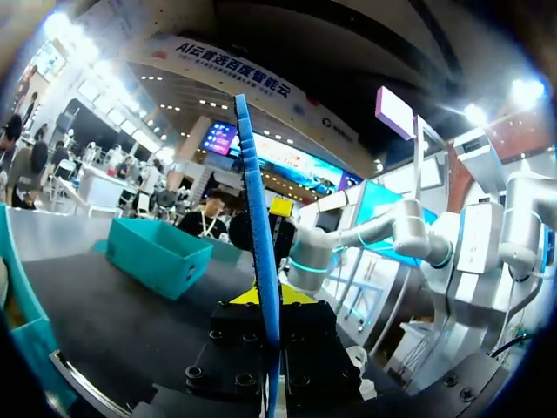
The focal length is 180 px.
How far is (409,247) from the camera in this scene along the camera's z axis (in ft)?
1.454

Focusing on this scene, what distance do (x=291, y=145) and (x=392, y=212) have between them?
6.577 m

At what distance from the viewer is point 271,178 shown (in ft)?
22.297

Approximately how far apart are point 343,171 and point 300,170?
64.65 inches

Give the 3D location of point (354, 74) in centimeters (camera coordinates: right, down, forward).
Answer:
(192.6, -344.5, 330.1)

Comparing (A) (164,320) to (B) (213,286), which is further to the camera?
(B) (213,286)

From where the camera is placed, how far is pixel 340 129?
5269 millimetres

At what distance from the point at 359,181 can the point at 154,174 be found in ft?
22.222

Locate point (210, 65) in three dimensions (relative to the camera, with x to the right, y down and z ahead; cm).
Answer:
(-223.7, -494.9, 439.4)

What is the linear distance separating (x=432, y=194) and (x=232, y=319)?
3596 millimetres

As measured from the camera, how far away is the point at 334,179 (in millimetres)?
6664

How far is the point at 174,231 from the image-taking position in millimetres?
762

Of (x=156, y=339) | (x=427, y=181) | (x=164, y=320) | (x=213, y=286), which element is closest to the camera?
(x=156, y=339)

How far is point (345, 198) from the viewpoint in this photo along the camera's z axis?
17.755 ft

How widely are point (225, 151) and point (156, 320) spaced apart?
6815 mm

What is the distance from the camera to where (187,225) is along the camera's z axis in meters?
1.677

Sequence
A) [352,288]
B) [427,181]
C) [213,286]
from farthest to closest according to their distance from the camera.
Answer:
[352,288] > [427,181] > [213,286]

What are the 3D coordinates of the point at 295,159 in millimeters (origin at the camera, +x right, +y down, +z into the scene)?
(684, -1980, 6591)

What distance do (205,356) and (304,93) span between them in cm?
646.4

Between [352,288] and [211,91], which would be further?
[211,91]

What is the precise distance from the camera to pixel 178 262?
0.432 meters

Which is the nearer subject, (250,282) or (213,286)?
(213,286)

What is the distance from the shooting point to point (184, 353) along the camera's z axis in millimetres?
253
